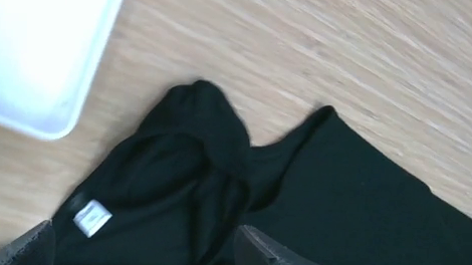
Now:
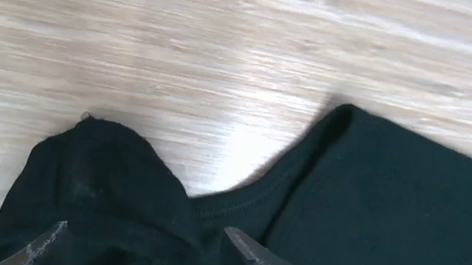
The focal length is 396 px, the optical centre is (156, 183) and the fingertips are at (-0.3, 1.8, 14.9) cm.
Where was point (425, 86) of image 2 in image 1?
[360, 109]
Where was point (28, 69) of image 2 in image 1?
[170, 46]
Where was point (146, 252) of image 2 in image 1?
[221, 166]
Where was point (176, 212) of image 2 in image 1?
[243, 143]
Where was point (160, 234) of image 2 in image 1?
[230, 157]
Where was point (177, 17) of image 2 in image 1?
[248, 40]
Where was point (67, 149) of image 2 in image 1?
[197, 92]
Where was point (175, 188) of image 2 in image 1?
[242, 130]
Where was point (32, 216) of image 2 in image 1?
[175, 120]
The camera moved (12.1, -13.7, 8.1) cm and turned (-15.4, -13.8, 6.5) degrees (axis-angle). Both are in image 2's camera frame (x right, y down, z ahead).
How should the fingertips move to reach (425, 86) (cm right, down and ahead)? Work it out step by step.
Match in image 1: (360, 109)
Lens distortion: small
Without the rotation = (360, 109) rotated by (15.4, 13.8, -6.5) degrees = (516, -75)
Disparity in y = -75 − 86 = -161 px
Pixels from centre = -75 − 183 = -258 px
Depth = (focal length × move down − pixels from centre × move ahead) ÷ disparity = (396 × (-13.7) − (-258) × 8.1) ÷ (-161) = (-5425.2 − (-2089.8)) ÷ (-161) = -3335.4 ÷ (-161) = 20.7 cm
Right of the camera ≈ 14.3 cm
Down from the camera ≈ -5.2 cm
From the fingertips = (right, down, depth) − fingertips = (14.3, -5.2, 20.7) − (-0.3, 1.8, 14.9) = (14.6, -7.0, 5.8) cm
Between the fingers? no
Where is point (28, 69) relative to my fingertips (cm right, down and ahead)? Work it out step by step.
Match in image 1: (170, 46)
Lens distortion: small
Without the rotation = (170, 46) rotated by (15.4, 13.8, -6.5) degrees = (252, -104)
Disparity in x = 252 − 28 = 224 px
Pixels from centre = 252 − 156 = 96 px
Depth = (focal length × move right − pixels from centre × move ahead) ÷ disparity = (396 × 12.1 − 96 × 8.1) ÷ 224 = (4791.6 − 777.6) ÷ 224 = 4014 ÷ 224 = 17.9 cm
Right of the camera = (x − centre x) × depth ÷ focal length = (28 − 156) × 17.9 ÷ 396 = -5.8 cm
Down from the camera = (y − centre y) × depth ÷ focal length = (69 − 183) × 17.9 ÷ 396 = -5.2 cm
From the fingertips = (right, down, depth) − fingertips = (-5.8, -5.2, 17.9) − (-0.3, 1.8, 14.9) = (-5.5, -7.0, 3.0) cm
Between the fingers? no
